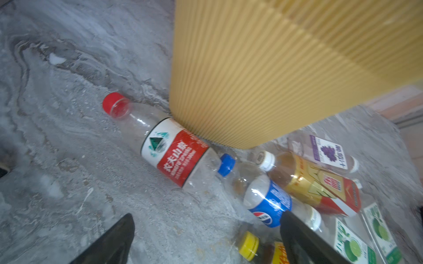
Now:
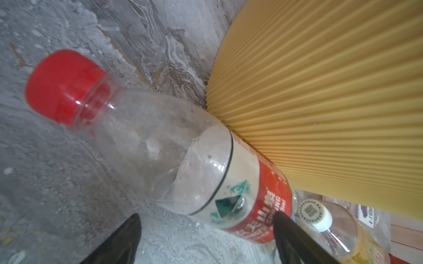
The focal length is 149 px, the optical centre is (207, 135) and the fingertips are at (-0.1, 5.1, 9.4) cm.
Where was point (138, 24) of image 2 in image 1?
[126, 84]
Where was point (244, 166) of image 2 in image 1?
[168, 127]
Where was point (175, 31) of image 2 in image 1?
[145, 81]
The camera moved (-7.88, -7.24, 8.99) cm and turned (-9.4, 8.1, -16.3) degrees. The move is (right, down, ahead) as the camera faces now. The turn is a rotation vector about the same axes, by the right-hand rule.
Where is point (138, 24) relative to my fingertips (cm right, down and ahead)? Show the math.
Match in image 1: (126, 84)
Lens distortion: small
Corrected for the turn = (126, 84) rotated by (9.4, -8.1, 16.3) degrees = (113, 20)
Disparity in x = 113 - 138 = -25 px
Pixels from centre = 113 - 207 = -94 px
Depth = (focal length * move right - pixels from centre * move ahead) / disparity = (149 * (-7.88) - (-94) * 8.99) / (-25) = (-1174.12 - (-845.06)) / (-25) = -329.06 / (-25) = 13.2 cm
Right of the camera ≈ -6.1 cm
Down from the camera ≈ -9.2 cm
Offset = (right, down, depth) - fingertips = (-6.1, -9.2, 13.2) - (-0.1, 5.1, 9.4) = (-6.0, -14.3, 3.8) cm
Between the fingers? no
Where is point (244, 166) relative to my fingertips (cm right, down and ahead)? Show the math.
Match in image 1: (168, 127)
Lens distortion: small
Corrected for the turn = (168, 127) rotated by (9.4, -8.1, 16.3) degrees = (151, 87)
Disparity in x = 151 - 244 = -93 px
Pixels from centre = 151 - 207 = -56 px
Depth = (focal length * move right - pixels from centre * move ahead) / disparity = (149 * (-7.88) - (-56) * 8.99) / (-93) = (-1174.12 - (-503.44)) / (-93) = -670.68 / (-93) = 7.2 cm
Right of the camera = (x - centre x) * depth / focal length = (244 - 207) * 7.2 / 149 = 1.8 cm
Down from the camera = (y - centre y) * depth / focal length = (166 - 135) * 7.2 / 149 = 1.5 cm
Offset = (right, down, depth) - fingertips = (1.8, 1.5, 7.2) - (-0.1, 5.1, 9.4) = (1.9, -3.6, -2.2) cm
Between the fingers? no
